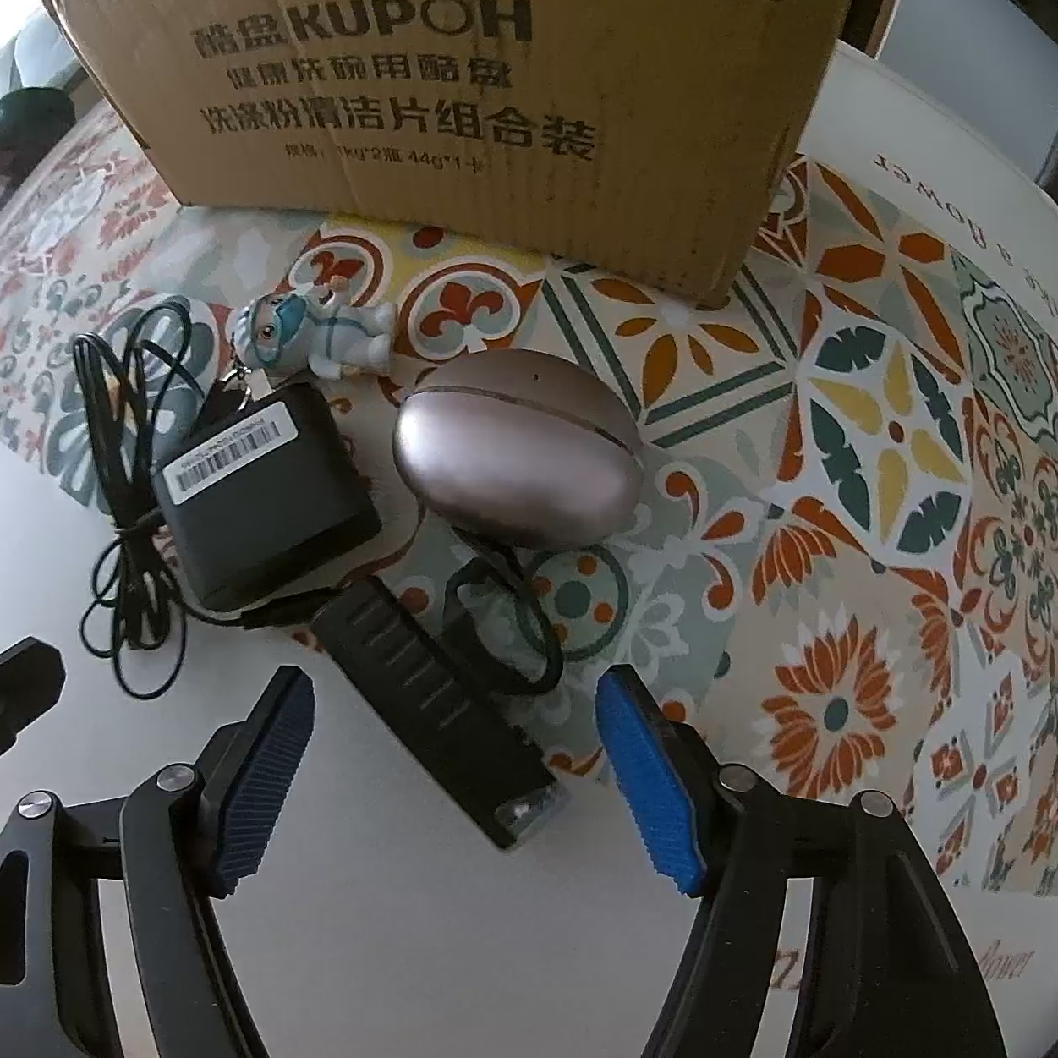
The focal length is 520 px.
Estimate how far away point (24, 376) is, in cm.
18.7
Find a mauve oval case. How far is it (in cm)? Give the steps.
Position in the image: (518, 445)
Edge pixels: (400, 410), (640, 482)
Span in the image = √((640 − 400)² + (482 − 410)²) = 251 px
Actual span ≈ 6.0 cm
Depth = focal length × actual span ÷ span in the image = 520 × 6.0 ÷ 251 = 12.4 cm
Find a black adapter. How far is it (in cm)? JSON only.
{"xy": [264, 498], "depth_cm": 12.0}
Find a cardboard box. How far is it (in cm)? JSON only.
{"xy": [611, 112], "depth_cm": 8.7}
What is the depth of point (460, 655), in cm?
11.5
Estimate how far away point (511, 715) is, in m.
0.13
